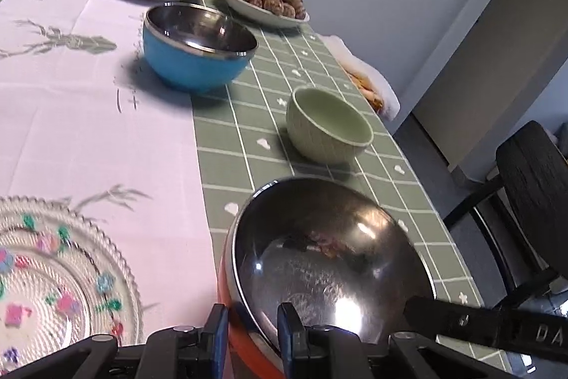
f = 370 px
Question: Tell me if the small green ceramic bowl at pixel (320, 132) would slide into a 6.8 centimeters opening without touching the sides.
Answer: No.

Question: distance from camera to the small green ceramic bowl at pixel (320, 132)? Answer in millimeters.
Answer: 344 millimeters.

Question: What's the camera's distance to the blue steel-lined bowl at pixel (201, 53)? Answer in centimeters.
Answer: 32.6 centimeters.

